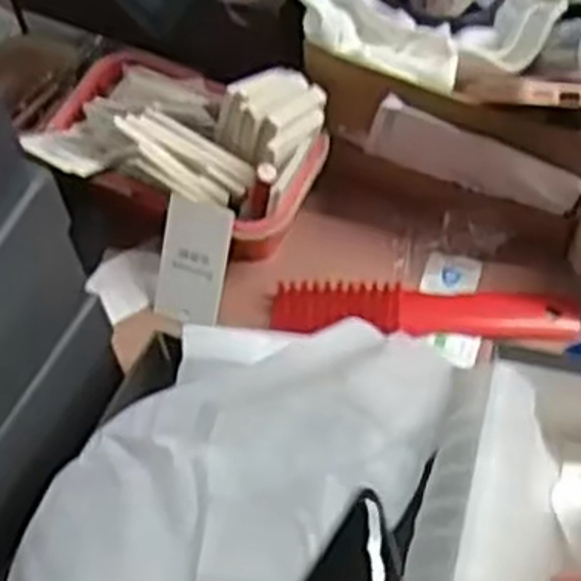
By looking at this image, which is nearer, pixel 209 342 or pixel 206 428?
pixel 206 428

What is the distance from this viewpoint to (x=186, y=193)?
618 millimetres

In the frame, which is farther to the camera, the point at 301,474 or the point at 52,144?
the point at 52,144

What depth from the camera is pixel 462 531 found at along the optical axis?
465 millimetres

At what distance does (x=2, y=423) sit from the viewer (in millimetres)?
500

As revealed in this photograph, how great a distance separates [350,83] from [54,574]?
330 millimetres

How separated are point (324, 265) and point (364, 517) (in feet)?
1.280

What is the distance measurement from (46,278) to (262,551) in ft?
0.551

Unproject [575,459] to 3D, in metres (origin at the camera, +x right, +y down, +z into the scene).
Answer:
(0.164, 0.097, 0.568)

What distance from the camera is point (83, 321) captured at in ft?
1.784

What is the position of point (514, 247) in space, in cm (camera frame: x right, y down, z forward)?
(14.2, -2.7, 63.4)

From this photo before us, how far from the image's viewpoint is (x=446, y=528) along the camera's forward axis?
0.472 meters

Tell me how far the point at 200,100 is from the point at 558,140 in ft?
0.747

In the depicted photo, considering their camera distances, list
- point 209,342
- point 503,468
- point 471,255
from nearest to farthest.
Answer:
point 503,468 < point 209,342 < point 471,255

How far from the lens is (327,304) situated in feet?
2.052

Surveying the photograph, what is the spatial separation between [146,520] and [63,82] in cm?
33.3

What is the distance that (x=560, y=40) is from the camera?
0.606m

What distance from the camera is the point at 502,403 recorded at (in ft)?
1.643

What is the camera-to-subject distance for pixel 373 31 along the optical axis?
1.993 ft

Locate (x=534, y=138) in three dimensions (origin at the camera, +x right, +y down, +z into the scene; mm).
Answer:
(141, -88, 579)

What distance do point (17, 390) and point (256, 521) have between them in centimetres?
13.2

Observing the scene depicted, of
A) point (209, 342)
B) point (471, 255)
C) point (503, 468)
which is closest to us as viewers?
point (503, 468)
